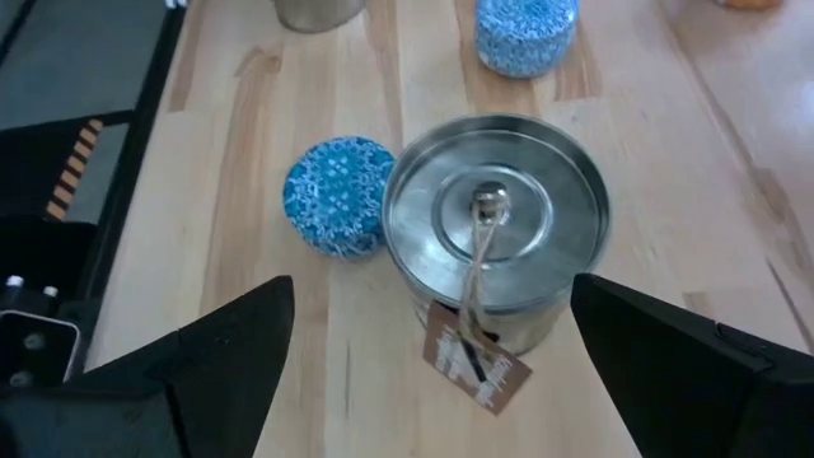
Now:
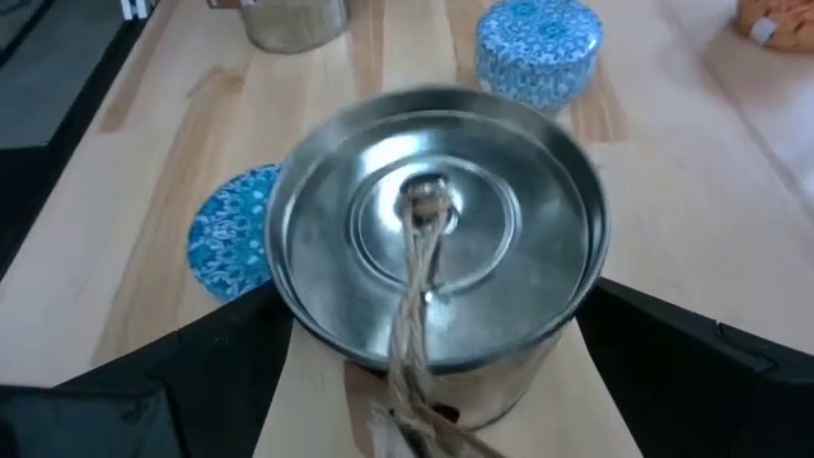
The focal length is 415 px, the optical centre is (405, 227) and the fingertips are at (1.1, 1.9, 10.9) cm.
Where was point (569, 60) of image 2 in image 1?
[549, 35]
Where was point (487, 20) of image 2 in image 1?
[484, 2]
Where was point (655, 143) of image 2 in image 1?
[623, 96]
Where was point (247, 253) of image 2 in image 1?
[328, 206]
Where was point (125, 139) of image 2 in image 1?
[190, 116]
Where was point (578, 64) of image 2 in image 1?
[557, 37]
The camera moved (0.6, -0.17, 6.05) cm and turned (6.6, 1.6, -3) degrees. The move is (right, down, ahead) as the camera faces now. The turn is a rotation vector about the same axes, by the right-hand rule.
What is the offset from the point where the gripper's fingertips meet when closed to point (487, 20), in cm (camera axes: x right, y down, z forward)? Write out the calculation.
In image 1: (484, 2)
Lens distortion: small
Corrected for the turn = (484, 2) rotated by (-6.6, -1.6, 3) degrees = (478, 65)
Shift in y = 65 − 20 = 45 px
Pixels from centre = 65 − 227 = -162 px
Depth = (focal length × move down − pixels from centre × move ahead) / shift = (415 × (-0.17) − (-162) × 6.05) / 45 = (-70.55 − (-980.1)) / 45 = 909.55 / 45 = 20.2 cm
Right of the camera ≈ 4.1 cm
Down from the camera ≈ -10.2 cm
From the fingertips = (right, down, depth) − fingertips = (4.1, -10.2, 20.2) − (1.1, 1.9, 10.9) = (3.0, -12.1, 9.3) cm
Between the fingers? no
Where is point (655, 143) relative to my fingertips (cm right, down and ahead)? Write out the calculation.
In image 1: (623, 96)
Lens distortion: small
Corrected for the turn = (623, 96) rotated by (-6.6, -1.6, 3) degrees = (608, 159)
Shift in x = 608 − 655 = -47 px
Pixels from centre = 608 − 405 = 203 px
Depth = (focal length × move right − pixels from centre × move ahead) / shift = (415 × 0.6 − 203 × 6.05) / (-47) = (249 − 1228.15) / (-47) = -979.15 / (-47) = 20.8 cm
Right of the camera ≈ 12.7 cm
Down from the camera ≈ -4.3 cm
From the fingertips = (right, down, depth) − fingertips = (12.7, -4.3, 20.8) − (1.1, 1.9, 10.9) = (11.6, -6.2, 9.9) cm
Between the fingers? no
